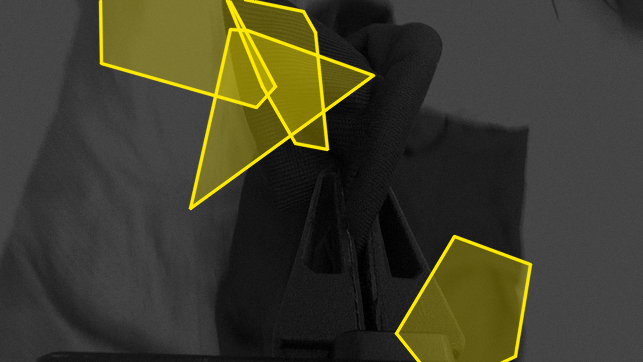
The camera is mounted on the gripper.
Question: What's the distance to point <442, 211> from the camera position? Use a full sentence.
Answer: Point <442, 211> sits 473 mm from the camera.

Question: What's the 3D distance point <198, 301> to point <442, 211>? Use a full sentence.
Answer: As the crow flies, point <198, 301> to point <442, 211> is 343 mm.

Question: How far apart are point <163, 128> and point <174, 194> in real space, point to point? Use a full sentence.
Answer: The Euclidean distance from point <163, 128> to point <174, 194> measures 66 mm.

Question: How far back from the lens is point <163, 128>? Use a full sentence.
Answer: From where the picture was taken, point <163, 128> is about 324 mm away.

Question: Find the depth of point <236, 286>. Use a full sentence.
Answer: The estimated depth of point <236, 286> from the camera is 327 mm.

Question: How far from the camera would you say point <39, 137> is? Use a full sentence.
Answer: Measured from the camera, point <39, 137> is 295 mm away.

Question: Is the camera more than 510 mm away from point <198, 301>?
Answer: No

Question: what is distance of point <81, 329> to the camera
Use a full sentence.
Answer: Relative to the camera, point <81, 329> sits at a depth of 289 mm.

